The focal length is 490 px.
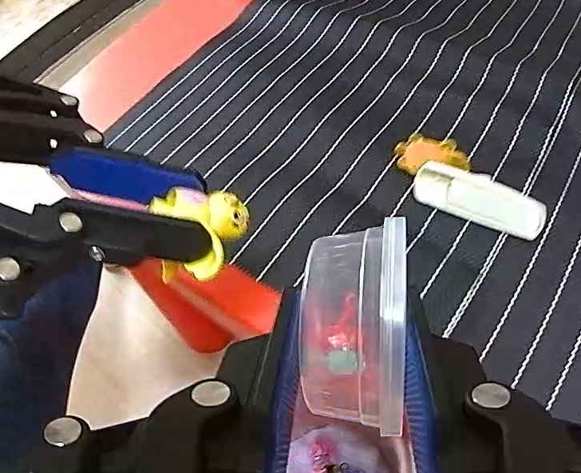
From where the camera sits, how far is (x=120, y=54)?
1.458 feet

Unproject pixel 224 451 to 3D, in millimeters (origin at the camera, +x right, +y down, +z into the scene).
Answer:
(-11, 35, 76)

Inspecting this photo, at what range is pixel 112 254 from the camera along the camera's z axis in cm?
15.1

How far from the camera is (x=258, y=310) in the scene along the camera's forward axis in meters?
0.26

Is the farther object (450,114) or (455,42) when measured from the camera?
(455,42)

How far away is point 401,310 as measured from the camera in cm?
10.4

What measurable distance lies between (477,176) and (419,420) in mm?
220

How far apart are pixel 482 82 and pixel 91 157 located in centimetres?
26.4

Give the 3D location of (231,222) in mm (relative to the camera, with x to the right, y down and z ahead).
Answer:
(-21, -5, 177)

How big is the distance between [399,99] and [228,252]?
0.16 meters

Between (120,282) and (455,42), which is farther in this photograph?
(120,282)

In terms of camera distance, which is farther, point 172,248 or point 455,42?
point 455,42

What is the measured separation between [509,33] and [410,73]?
0.10m

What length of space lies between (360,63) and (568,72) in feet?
0.52

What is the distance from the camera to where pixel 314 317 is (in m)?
0.12

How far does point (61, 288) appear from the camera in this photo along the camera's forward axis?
0.61 m

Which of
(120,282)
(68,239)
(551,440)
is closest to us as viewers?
(551,440)

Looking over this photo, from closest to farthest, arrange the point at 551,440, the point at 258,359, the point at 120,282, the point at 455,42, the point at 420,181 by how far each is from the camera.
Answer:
the point at 551,440
the point at 258,359
the point at 420,181
the point at 455,42
the point at 120,282

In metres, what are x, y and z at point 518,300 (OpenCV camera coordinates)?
(0.113, 0.035, 0.227)

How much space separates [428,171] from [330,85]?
121mm

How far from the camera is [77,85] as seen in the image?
1.409ft

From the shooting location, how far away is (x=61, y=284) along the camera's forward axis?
0.61 meters

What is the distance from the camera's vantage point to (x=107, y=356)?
81.4 centimetres
